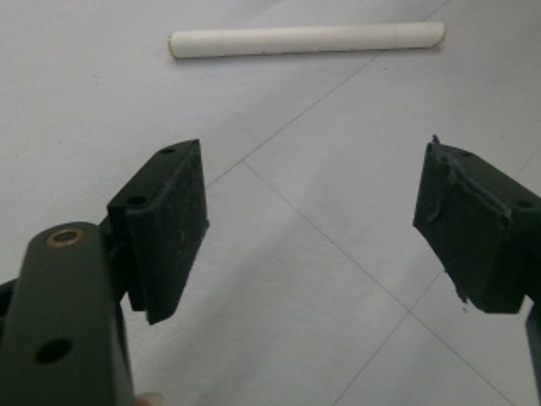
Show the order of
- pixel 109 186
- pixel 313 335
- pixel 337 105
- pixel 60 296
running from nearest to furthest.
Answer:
pixel 60 296 < pixel 313 335 < pixel 109 186 < pixel 337 105

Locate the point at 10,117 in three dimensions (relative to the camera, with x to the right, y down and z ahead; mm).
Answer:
(-120, -40, 175)

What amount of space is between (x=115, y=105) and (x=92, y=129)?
0.016 m

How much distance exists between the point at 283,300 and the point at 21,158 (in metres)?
0.129

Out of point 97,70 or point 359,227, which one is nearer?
point 359,227

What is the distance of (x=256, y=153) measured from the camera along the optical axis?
16.5 centimetres

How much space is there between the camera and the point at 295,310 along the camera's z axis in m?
0.133

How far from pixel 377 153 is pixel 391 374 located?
0.303 ft

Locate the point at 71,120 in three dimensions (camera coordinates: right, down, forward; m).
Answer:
(-0.092, -0.038, 0.174)

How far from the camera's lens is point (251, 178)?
0.523ft

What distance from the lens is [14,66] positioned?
0.190m

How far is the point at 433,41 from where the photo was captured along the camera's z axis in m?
0.191

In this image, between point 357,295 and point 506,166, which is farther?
point 506,166

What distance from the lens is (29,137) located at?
16.9 cm

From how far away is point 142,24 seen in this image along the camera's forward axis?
0.674 ft

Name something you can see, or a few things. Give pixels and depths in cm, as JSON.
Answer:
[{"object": "white stick", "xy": [306, 39], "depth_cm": 18.8}]

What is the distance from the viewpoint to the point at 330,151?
16.6 cm

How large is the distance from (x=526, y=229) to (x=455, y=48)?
0.168m
